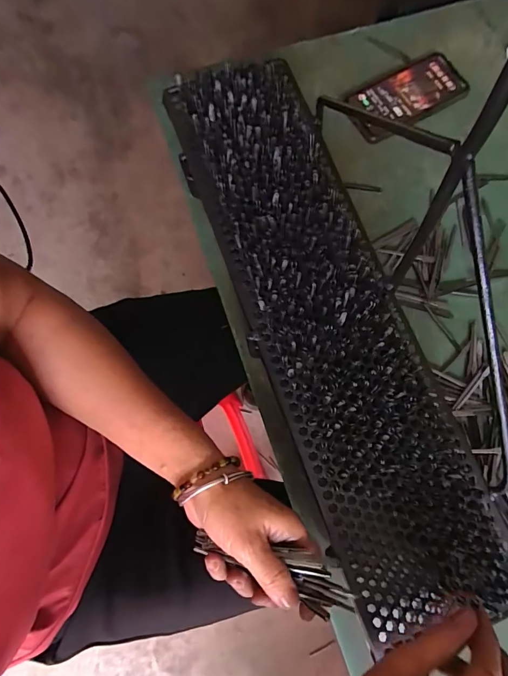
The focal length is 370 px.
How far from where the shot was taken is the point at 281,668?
2.569 feet

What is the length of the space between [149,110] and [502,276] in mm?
1410

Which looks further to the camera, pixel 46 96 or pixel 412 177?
pixel 46 96

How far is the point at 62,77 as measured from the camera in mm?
1581

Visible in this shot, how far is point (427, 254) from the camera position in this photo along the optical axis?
434 millimetres

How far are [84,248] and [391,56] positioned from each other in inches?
41.10

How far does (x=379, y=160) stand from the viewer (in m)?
0.501

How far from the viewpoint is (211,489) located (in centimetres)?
26.6

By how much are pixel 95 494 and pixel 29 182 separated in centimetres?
133.3

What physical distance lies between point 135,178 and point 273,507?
1269mm

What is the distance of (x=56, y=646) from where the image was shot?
0.375 m

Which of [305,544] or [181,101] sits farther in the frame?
[181,101]

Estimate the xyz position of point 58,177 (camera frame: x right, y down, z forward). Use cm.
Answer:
(-61.1, -49.8, 142.0)

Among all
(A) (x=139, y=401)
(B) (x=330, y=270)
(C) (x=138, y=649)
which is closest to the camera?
(A) (x=139, y=401)

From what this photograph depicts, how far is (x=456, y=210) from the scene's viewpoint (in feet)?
1.518

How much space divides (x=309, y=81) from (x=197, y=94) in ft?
0.590

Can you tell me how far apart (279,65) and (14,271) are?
1.126 ft

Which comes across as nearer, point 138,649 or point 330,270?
point 330,270

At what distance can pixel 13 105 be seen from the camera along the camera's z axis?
5.100 feet

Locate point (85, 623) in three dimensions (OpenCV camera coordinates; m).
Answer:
(-0.172, 0.300, 0.377)

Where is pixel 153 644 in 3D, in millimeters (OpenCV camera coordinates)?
(-234, 739, 836)

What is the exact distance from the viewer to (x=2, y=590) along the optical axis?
23.1 cm

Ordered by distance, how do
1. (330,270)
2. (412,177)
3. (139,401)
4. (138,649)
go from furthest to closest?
(138,649) → (412,177) → (330,270) → (139,401)
